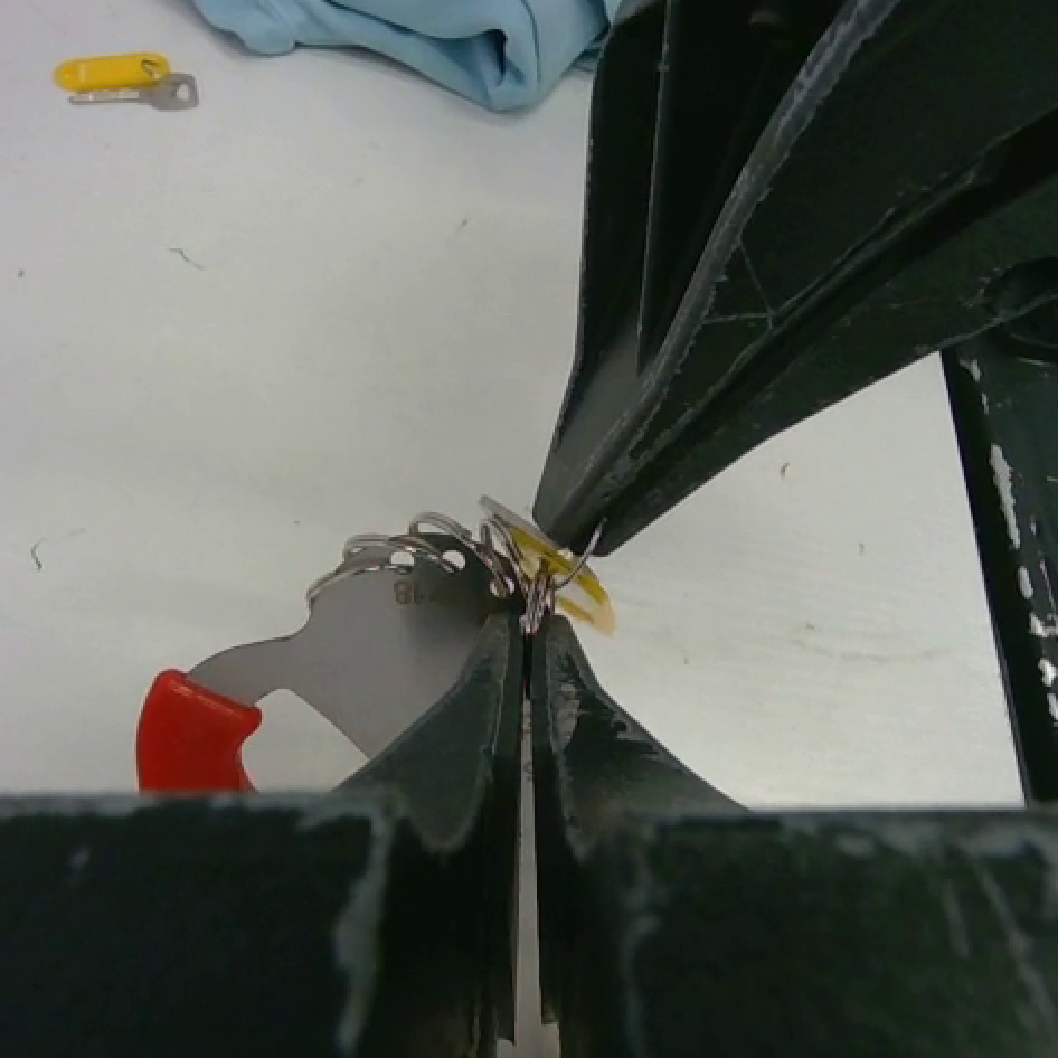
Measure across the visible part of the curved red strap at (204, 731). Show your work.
Actual size ≈ 2.1 cm
Endpoints: (137, 731), (251, 731)
Size in pixels = 251 − 137 = 114 px
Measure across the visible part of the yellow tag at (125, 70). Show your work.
Actual size ≈ 4.9 cm
Endpoints: (54, 76), (170, 67)
Size in pixels = √((170 − 54)² + (76 − 67)²) = 116 px
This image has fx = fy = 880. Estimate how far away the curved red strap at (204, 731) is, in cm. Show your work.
Depth = focal length × actual size ÷ size in pixels = 880 × 2.1 ÷ 114 = 16.2 cm
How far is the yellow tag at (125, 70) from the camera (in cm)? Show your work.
Depth = focal length × actual size ÷ size in pixels = 880 × 4.9 ÷ 116 = 37.2 cm
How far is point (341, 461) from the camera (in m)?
0.29
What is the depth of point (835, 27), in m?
0.07
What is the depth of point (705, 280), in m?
0.10
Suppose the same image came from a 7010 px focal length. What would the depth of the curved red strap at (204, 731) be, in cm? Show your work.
Depth = focal length × actual size ÷ size in pixels = 7010 × 2.1 ÷ 114 = 129.1 cm
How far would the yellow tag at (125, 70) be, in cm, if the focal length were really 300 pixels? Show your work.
Depth = focal length × actual size ÷ size in pixels = 300 × 4.9 ÷ 116 = 12.7 cm
